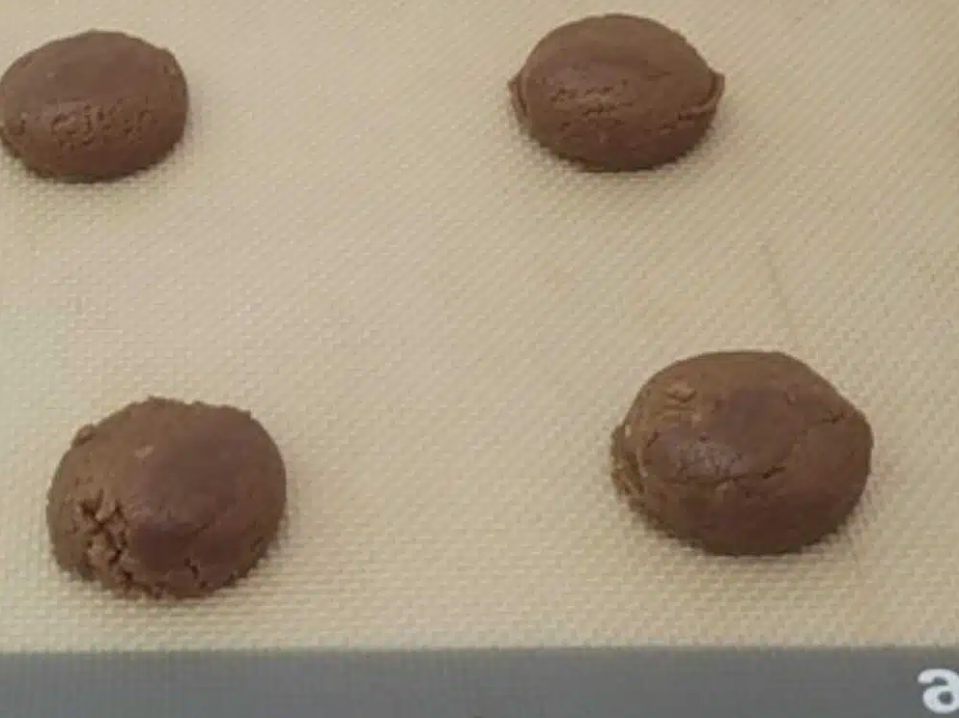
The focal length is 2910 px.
the cookie dough ball @ (743, 454) width across (m): 0.046
the cookie dough ball @ (743, 454) depth (m): 0.517
